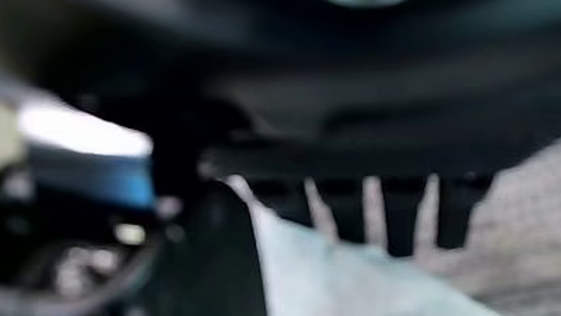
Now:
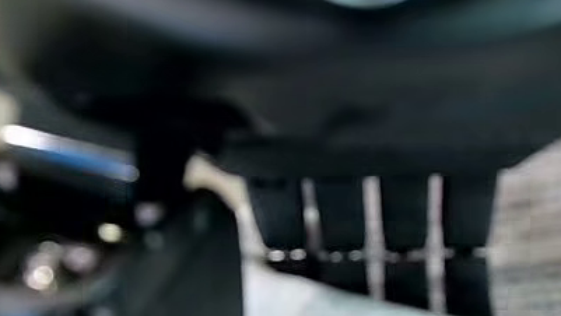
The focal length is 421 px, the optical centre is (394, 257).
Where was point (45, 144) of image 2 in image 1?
moved
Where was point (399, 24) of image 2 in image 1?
on the gripper
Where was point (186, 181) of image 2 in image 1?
on the gripper
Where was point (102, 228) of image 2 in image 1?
moved
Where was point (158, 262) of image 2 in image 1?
on the gripper
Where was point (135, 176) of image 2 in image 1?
on the gripper
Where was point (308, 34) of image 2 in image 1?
on the gripper
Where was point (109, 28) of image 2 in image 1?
on the gripper
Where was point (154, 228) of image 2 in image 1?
on the gripper
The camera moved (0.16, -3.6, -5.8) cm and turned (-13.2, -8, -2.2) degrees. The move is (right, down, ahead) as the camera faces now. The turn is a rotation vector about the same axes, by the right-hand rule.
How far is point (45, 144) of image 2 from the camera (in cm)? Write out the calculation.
Same point in image 1: it moved, so can't triangulate
Estimated depth ≈ 6.4 cm
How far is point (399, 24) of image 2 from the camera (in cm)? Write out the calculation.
Same point in image 1: it moves with the camera, so can't triangulate
Estimated depth ≈ 4.3 cm
